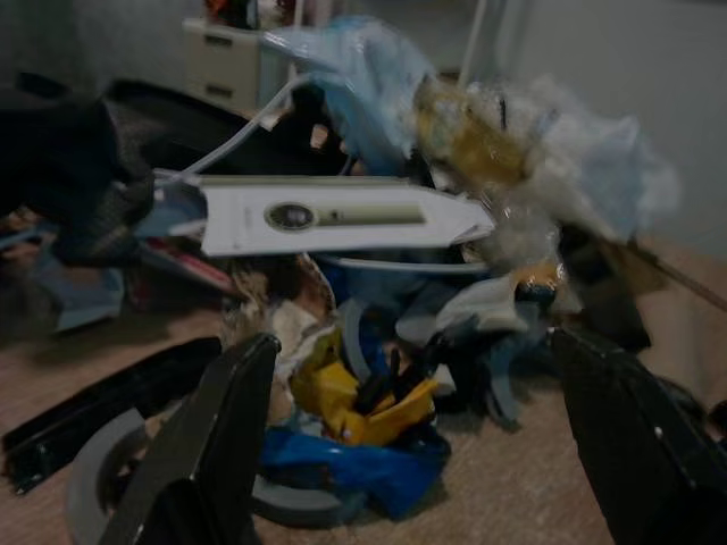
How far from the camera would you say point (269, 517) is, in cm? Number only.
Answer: 17.2
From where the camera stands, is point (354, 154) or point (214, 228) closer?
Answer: point (214, 228)
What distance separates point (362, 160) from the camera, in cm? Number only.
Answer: 31.3
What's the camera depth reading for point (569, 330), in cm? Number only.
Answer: 9.8
